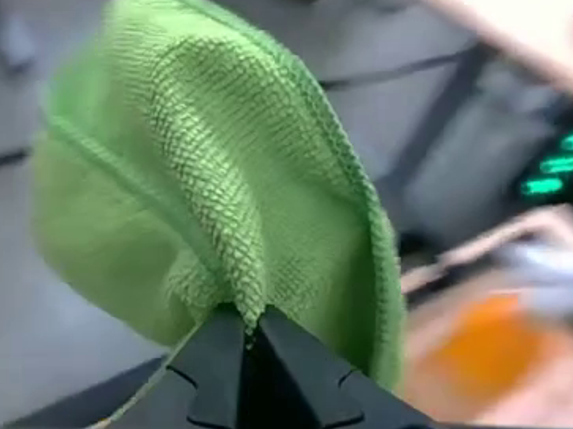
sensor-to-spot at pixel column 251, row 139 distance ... 11.7 centimeters.
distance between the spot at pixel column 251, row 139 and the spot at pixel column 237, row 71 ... 1.5 centimeters.
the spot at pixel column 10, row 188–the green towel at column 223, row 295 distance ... 185.6 centimeters.
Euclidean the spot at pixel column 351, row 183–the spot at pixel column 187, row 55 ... 4.7 centimeters.
